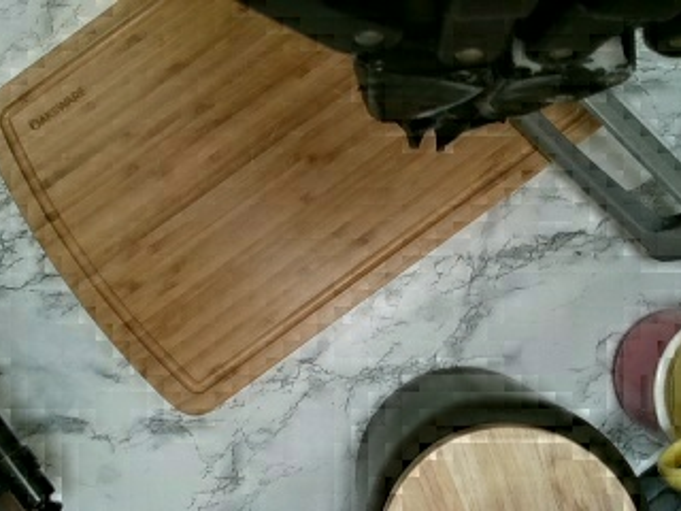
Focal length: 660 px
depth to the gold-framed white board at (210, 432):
Not in view
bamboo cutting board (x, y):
(220, 201)
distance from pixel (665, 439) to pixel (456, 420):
16.0 cm
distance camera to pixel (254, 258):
49.0 cm
